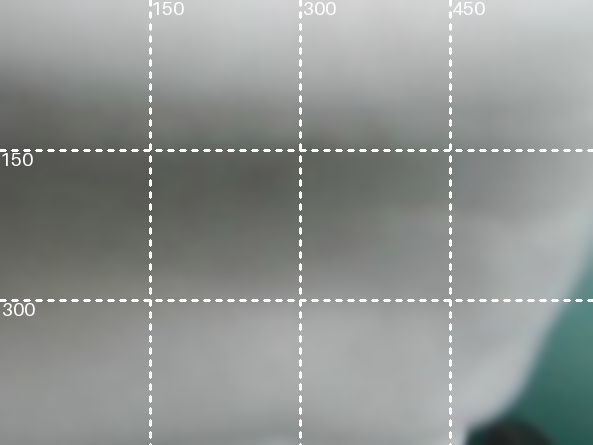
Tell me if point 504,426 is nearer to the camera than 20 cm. yes
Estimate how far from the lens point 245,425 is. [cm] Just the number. 12.3
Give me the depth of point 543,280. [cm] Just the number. 12.4
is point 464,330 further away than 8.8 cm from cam yes
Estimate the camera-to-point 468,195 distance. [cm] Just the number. 12.3
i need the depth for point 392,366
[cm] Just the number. 12.3
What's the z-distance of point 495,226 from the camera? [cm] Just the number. 12.3
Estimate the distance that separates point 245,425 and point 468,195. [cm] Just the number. 4.6
